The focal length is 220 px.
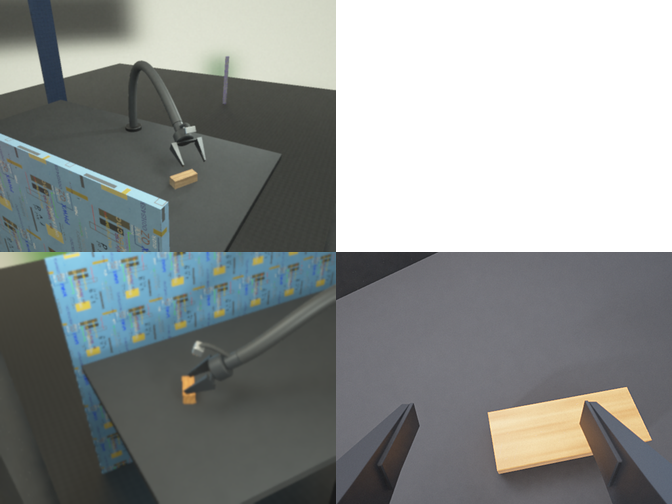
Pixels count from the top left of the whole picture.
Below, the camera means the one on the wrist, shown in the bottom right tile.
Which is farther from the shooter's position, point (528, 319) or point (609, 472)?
point (528, 319)

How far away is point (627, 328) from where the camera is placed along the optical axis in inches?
8.98

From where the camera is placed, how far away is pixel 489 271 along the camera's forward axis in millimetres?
267

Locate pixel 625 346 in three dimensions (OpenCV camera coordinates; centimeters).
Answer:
(11.8, -3.1, 21.9)

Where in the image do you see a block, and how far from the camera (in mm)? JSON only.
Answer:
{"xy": [555, 429], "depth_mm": 149}

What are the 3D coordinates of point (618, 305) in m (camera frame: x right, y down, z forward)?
(0.123, -0.078, 0.242)

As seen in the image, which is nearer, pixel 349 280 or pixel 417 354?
pixel 417 354

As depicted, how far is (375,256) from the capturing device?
1.535ft

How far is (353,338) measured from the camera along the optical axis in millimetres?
226

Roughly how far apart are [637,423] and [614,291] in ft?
0.54

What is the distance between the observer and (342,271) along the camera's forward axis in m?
0.45

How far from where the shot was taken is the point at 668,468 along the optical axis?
0.07 meters

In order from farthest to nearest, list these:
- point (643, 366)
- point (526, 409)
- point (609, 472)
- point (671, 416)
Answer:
1. point (643, 366)
2. point (671, 416)
3. point (526, 409)
4. point (609, 472)

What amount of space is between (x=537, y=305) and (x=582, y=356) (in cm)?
7.6

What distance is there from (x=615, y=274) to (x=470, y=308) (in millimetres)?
175

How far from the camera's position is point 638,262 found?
0.889ft

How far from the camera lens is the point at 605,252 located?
0.919 ft

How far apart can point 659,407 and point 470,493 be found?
6.68 inches
